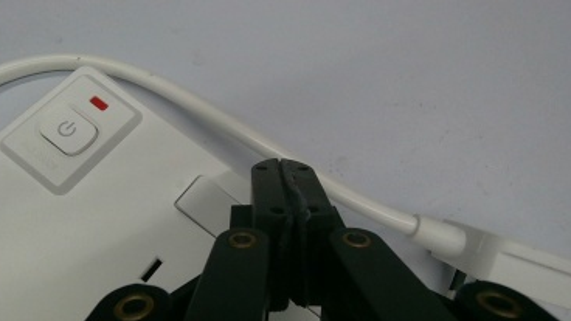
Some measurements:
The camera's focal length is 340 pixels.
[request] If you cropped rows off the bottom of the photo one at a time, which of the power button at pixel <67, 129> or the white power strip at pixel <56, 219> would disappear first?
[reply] The white power strip
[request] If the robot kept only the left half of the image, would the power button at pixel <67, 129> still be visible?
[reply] Yes
